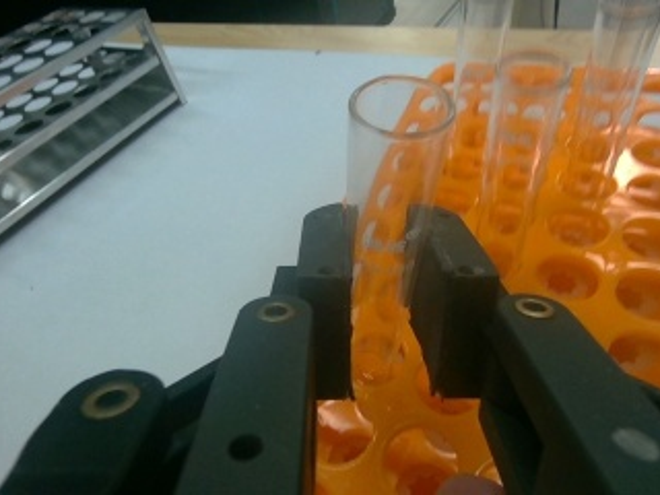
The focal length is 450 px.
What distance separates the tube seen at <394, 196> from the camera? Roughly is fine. 8 cm.
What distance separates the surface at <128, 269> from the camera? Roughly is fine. 25 cm.
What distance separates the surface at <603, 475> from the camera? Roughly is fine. 4 cm.
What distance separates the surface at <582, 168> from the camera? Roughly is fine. 16 cm.
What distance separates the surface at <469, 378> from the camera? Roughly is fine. 8 cm.
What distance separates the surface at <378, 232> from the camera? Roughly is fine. 8 cm.
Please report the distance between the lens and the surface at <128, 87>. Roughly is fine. 34 cm.
